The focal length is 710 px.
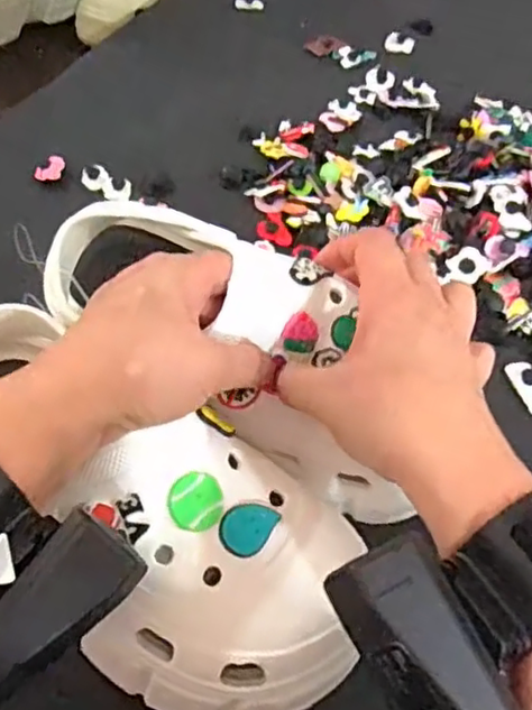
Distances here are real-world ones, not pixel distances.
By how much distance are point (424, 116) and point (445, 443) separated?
476 millimetres

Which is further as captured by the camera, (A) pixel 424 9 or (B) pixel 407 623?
(A) pixel 424 9

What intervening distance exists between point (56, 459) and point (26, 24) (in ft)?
2.65

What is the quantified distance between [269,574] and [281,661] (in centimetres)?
3.3

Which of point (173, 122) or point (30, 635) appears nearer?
point (30, 635)

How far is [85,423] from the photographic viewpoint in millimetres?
271

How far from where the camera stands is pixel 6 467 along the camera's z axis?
25.3 centimetres

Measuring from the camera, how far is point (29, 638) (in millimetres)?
250

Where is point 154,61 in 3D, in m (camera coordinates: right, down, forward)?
(-0.111, -0.292, 0.673)

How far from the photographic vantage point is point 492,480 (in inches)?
10.03

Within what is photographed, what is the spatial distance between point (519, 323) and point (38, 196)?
0.38 metres

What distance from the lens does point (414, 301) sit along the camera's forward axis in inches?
12.20

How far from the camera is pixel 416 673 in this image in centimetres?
22.2

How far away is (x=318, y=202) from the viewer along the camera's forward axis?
558 mm

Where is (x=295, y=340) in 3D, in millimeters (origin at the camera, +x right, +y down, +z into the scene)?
(15, -8, 358)

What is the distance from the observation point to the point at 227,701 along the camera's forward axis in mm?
302

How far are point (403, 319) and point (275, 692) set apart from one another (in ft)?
0.53

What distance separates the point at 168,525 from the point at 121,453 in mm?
36

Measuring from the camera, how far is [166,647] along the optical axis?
0.993ft

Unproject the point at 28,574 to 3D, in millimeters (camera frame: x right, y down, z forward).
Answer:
(-84, 77, 254)

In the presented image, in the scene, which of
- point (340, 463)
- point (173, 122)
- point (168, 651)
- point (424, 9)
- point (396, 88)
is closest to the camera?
point (168, 651)

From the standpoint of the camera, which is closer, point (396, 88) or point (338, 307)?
point (338, 307)

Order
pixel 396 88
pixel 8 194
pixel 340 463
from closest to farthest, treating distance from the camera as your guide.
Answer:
pixel 340 463 → pixel 8 194 → pixel 396 88
